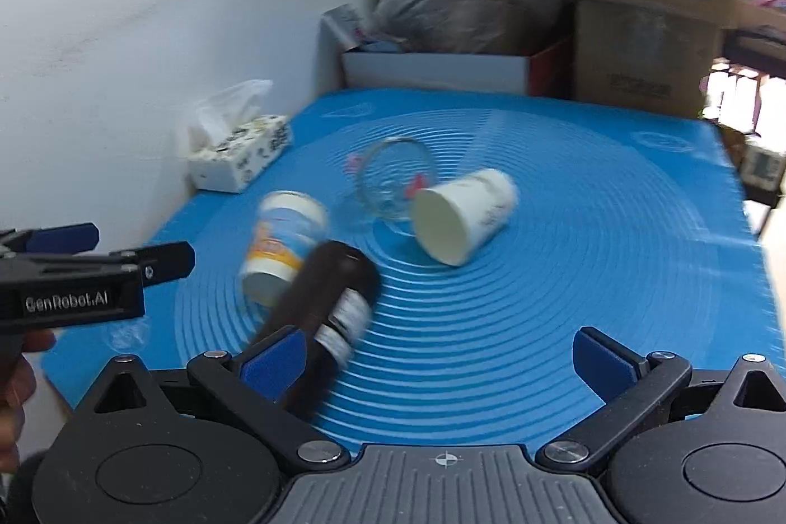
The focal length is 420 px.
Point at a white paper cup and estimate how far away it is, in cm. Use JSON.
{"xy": [455, 215], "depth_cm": 33.5}
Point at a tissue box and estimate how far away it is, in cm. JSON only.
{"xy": [225, 167], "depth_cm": 47.1}
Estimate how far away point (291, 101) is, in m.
0.681
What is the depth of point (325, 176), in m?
0.508
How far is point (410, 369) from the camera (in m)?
0.288
